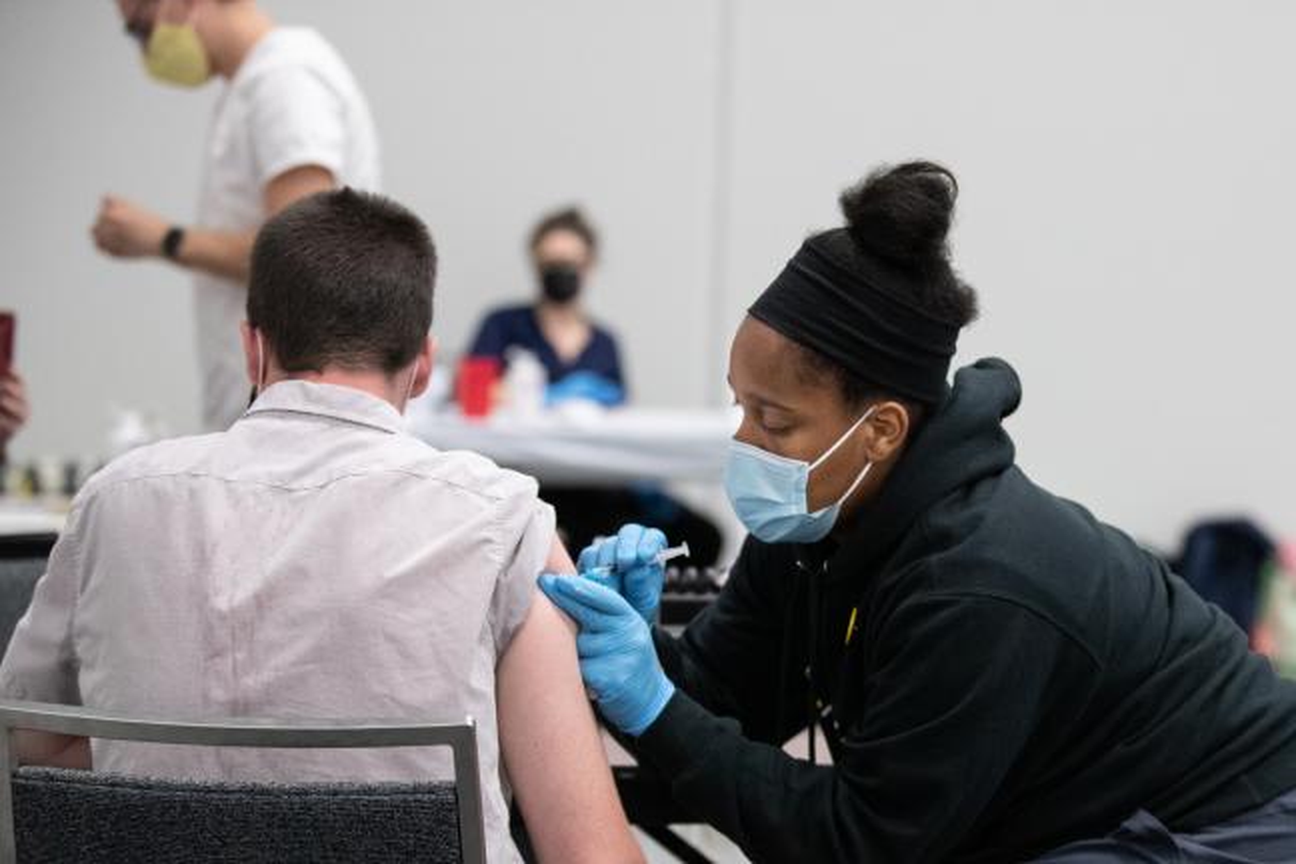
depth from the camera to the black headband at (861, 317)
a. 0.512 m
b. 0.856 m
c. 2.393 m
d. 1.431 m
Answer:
c
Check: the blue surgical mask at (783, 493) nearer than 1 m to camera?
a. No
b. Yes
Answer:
a
